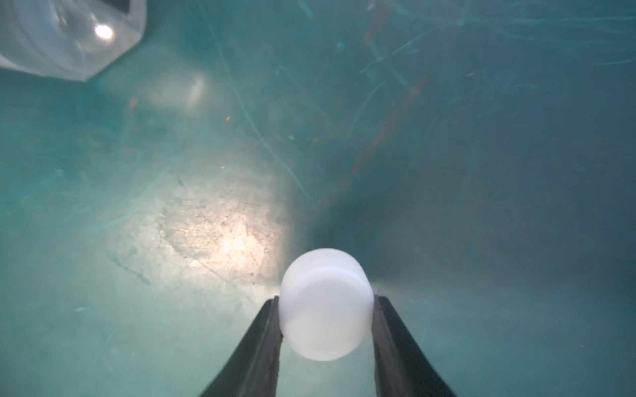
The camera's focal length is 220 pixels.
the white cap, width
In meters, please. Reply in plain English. I'd estimate 0.037 meters.
